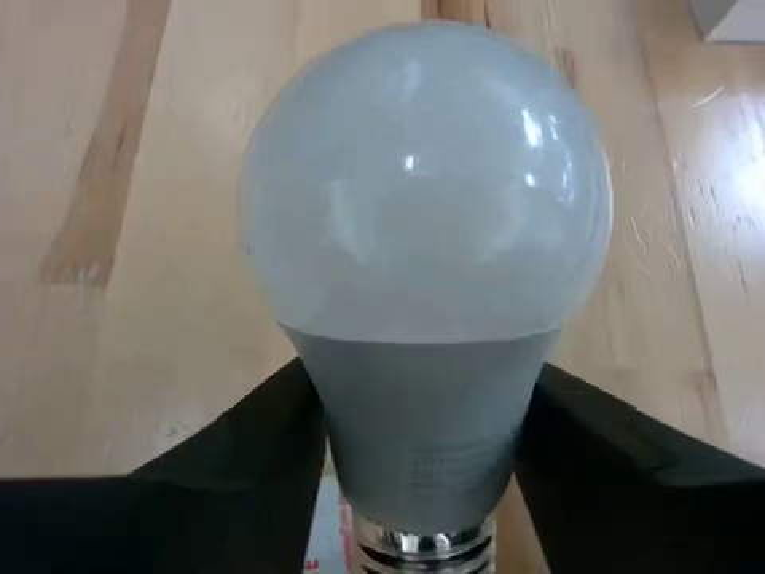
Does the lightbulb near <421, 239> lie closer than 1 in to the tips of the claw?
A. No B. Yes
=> A
